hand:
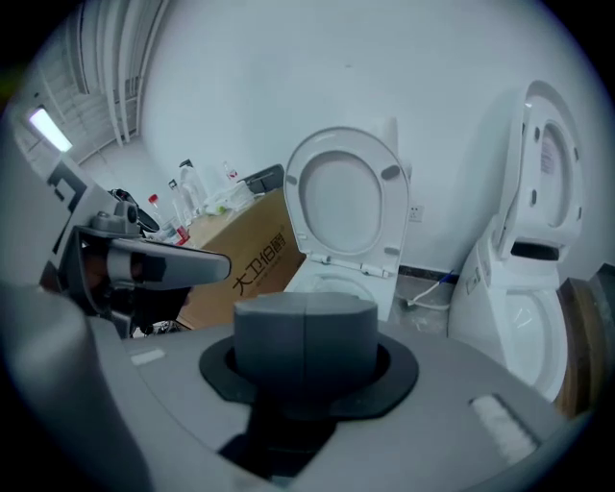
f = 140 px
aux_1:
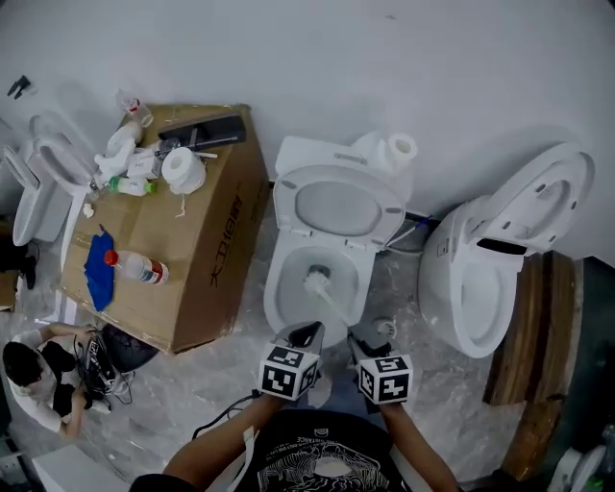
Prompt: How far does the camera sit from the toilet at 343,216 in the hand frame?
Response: That's 40.0 centimeters.

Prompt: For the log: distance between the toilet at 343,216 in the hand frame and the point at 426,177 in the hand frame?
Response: Around 39.9 centimeters, point to point.

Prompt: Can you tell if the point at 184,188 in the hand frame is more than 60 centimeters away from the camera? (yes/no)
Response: Yes.

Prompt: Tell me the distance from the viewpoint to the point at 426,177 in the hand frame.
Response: The depth is 43.9 centimeters.

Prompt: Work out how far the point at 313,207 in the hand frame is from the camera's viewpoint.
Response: 43.4 centimeters from the camera.

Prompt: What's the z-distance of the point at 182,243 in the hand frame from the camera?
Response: The point at 182,243 in the hand frame sits about 38.8 centimeters away.

